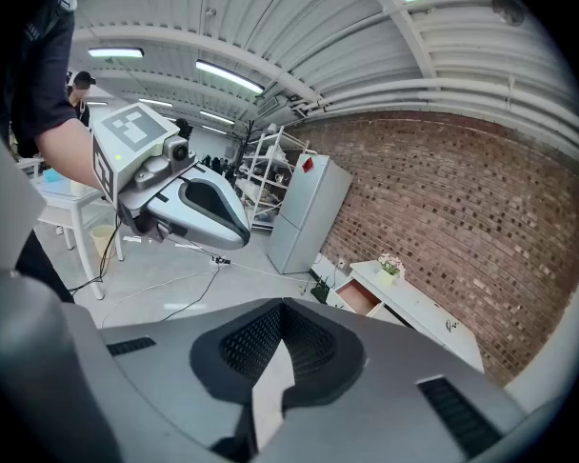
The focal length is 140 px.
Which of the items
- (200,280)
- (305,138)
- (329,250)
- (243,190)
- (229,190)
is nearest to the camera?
(229,190)

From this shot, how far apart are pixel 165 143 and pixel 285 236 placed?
173.8cm

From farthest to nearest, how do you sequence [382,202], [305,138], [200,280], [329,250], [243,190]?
[243,190] > [305,138] > [329,250] > [382,202] > [200,280]

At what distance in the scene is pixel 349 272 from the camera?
171.3 cm

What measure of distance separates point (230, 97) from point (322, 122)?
2687 millimetres

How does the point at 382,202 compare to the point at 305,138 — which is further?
the point at 305,138

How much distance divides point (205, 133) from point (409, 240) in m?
7.05

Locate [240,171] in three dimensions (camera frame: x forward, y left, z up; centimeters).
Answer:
(408.5, 150.2, 182.9)

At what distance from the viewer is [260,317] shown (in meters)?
0.08

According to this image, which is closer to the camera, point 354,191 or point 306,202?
point 306,202

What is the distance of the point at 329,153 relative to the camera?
216.1 cm

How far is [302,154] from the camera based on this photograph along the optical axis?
171.6 cm

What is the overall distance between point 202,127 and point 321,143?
5.28m

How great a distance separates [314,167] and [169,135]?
159.3 cm

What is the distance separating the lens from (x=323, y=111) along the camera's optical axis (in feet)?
6.59

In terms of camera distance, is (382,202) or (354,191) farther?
(354,191)

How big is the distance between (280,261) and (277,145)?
1942mm

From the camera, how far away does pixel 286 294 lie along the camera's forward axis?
157.1 centimetres

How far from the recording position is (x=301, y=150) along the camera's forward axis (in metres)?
2.75

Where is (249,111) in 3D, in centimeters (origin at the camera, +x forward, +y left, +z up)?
(368.1, 126.8, 381.0)

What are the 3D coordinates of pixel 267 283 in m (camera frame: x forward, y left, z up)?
(1.624, 0.260, -0.610)

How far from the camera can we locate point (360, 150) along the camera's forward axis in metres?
1.72

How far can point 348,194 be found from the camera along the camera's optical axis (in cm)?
185.5
